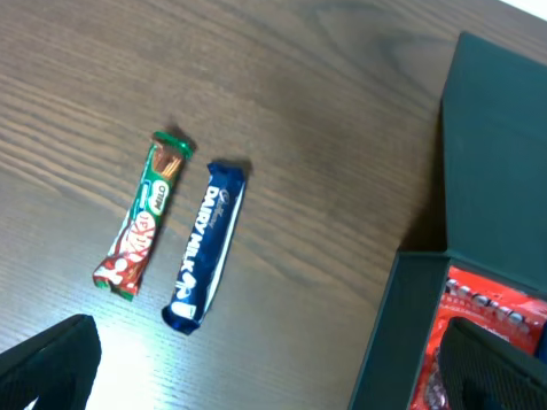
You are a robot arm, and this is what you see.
Q: The red-green Milo KitKat bar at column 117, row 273 is to the right of the end effector, true? Answer in JSON.
A: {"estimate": false}
Q: Looking down the gripper's axis, how far ahead of the tips is the red-green Milo KitKat bar? (in cm) Answer in JSON.
A: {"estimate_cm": 17.3}
